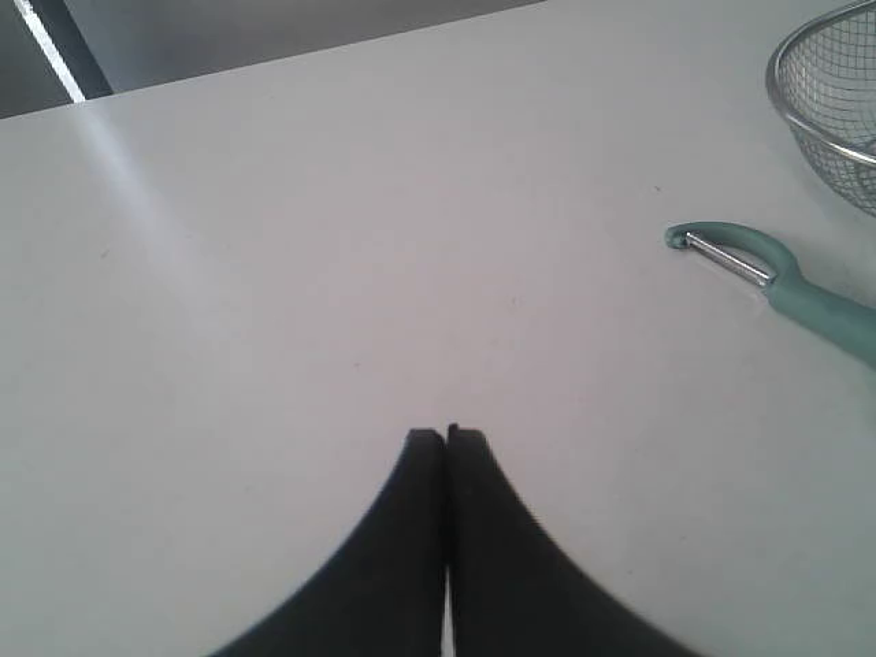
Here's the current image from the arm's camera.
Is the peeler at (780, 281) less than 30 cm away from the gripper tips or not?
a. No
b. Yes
b
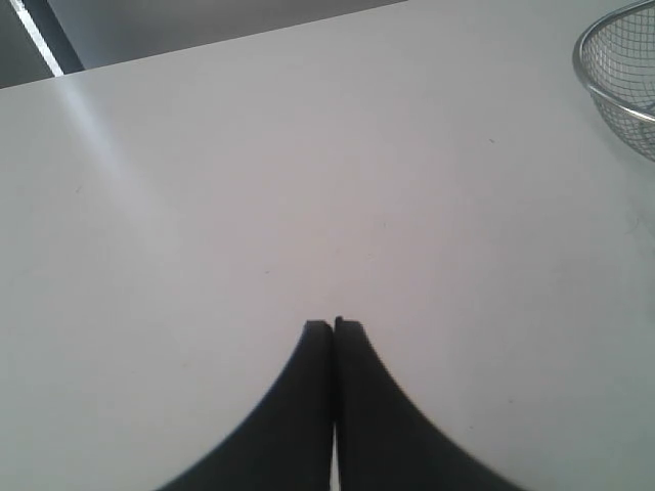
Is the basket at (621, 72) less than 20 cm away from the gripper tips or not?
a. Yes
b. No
b
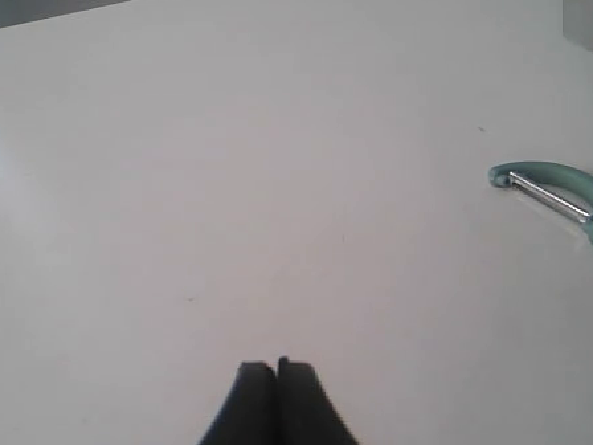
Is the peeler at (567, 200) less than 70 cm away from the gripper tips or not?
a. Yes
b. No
a
